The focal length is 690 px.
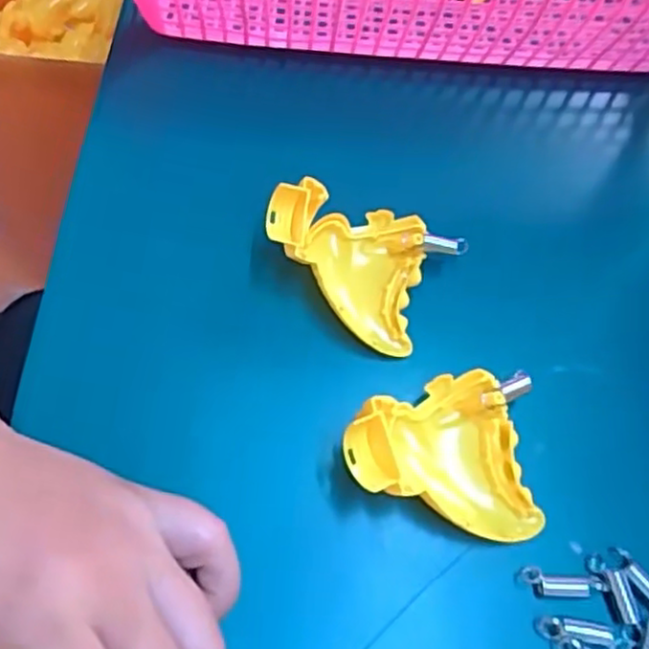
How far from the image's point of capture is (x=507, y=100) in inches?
13.72

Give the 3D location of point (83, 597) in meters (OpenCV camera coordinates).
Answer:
(-0.066, 0.072, 0.195)

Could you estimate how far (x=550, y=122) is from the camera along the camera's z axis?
35.4 cm

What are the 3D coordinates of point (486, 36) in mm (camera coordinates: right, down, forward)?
(75, -135, 310)

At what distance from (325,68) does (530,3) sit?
0.103m

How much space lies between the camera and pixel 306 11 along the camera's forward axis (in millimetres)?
294

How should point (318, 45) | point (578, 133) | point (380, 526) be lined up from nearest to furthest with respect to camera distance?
1. point (380, 526)
2. point (318, 45)
3. point (578, 133)

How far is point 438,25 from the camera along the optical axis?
30.1cm

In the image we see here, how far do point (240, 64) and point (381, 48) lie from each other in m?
0.073

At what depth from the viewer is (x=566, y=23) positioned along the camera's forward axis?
0.301 m

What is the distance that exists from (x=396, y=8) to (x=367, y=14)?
0.047 ft

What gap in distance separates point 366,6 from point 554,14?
0.084 meters

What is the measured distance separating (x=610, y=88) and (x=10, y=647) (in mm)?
349

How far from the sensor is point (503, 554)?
0.265m

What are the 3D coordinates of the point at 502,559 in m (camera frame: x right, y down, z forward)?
(0.062, 0.080, 0.265)

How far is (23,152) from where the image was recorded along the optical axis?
20.10 inches

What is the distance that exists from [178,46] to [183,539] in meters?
0.241

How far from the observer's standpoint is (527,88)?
0.347 metres

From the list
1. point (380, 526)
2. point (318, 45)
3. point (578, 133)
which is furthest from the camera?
point (578, 133)

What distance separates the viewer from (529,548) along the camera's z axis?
26.4 cm

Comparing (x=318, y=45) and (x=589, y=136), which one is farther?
(x=589, y=136)

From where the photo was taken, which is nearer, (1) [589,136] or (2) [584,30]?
(2) [584,30]
